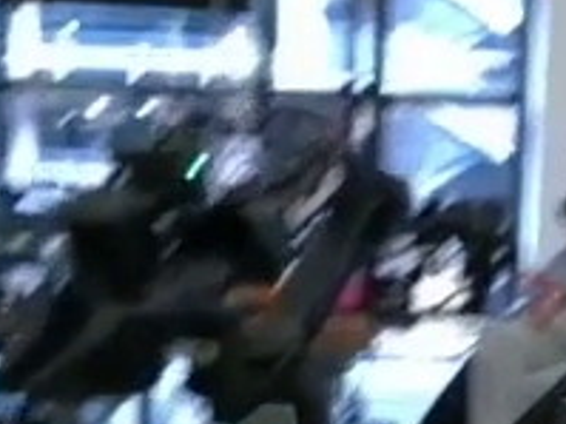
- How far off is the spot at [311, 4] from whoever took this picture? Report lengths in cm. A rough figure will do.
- From the viewpoint of this photo, the spot at [311, 4] is 434 cm away.
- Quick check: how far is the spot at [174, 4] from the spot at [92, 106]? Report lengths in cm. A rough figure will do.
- The spot at [92, 106] lies at a distance from the spot at [174, 4] of about 60 cm.
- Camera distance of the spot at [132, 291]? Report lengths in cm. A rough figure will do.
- The z-distance from the camera to the spot at [132, 291] is 58 cm.
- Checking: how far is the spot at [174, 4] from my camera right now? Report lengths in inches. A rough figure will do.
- The range from the camera to the spot at [174, 4] is 171 in.
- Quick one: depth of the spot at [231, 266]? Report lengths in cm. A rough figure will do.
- The spot at [231, 266] is at a depth of 67 cm.
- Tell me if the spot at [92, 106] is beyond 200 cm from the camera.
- yes
